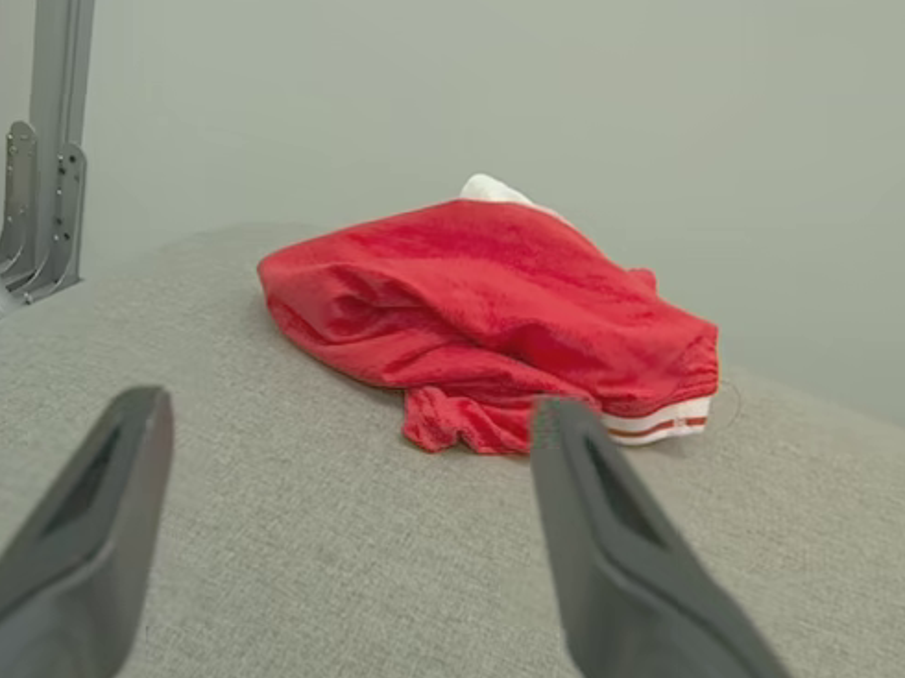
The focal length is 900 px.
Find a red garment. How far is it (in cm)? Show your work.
Pixel: (490, 316)
Endpoints: (330, 233), (664, 441)
Size in the image = √((664 - 330)² + (441 - 233)²) = 393 px
Physical size ≈ 18.1 cm
Depth = focal length · physical size / size in the image = 900 · 18.1 / 393 = 41.5 cm
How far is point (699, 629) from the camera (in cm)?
7.1
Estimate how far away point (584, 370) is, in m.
0.383
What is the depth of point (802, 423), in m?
0.467
